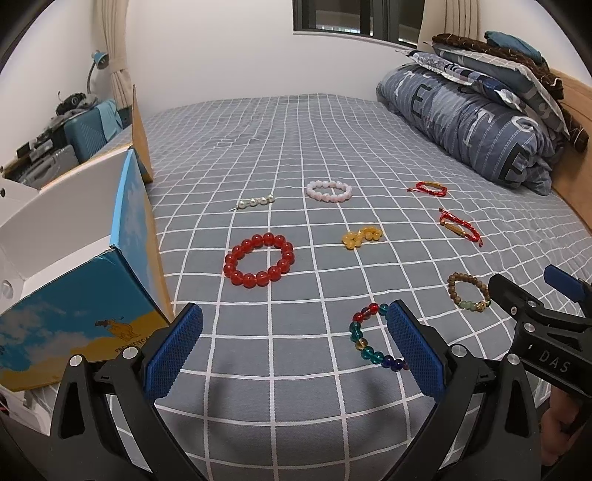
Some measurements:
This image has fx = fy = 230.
Measured from the camera, the farther of the point at column 313, row 356 and the point at column 465, row 189 is the point at column 465, row 189.
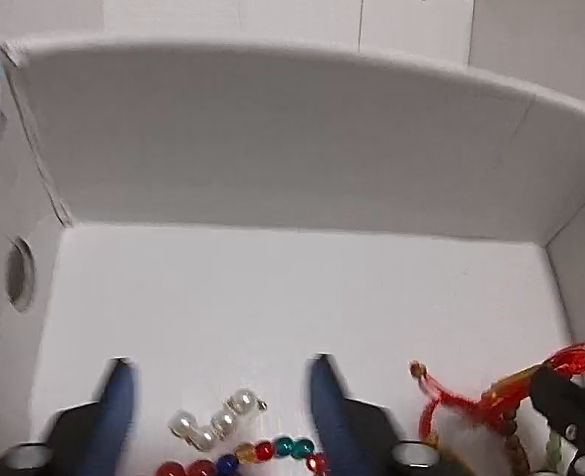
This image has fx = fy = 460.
Measured from the camera, the farther of the point at column 204, row 294 and the point at column 11, row 349 is the point at column 204, row 294.
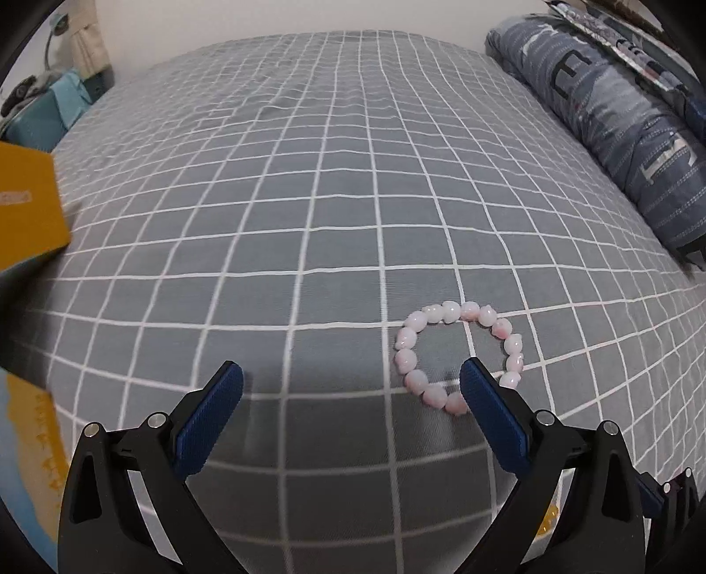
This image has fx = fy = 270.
Measured from the camera, the farther of the point at column 182, row 126 and the point at column 463, row 186 is the point at column 182, row 126.
